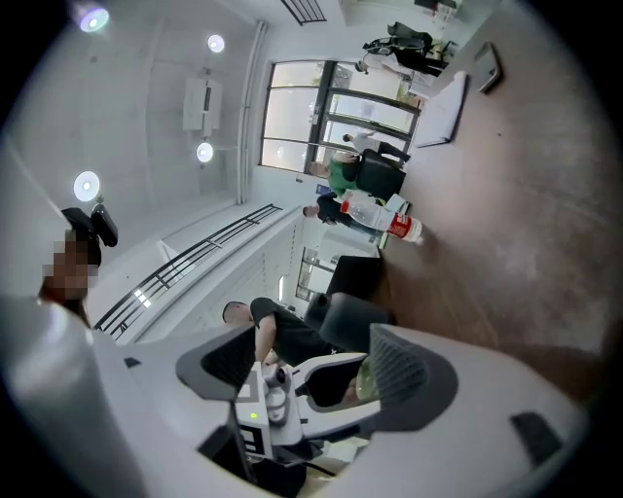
How far away does point (348, 130) sit from the point where this was shot, in feet?
Answer: 10.5 feet.
Point (413, 273) further away than point (293, 254)? Yes or no?
Answer: No.
what is distance of point (359, 262) to the camera
(in feet)
Answer: 1.8 feet.
How far back from the lens is point (270, 208), in feet?
Answer: 14.6 feet.
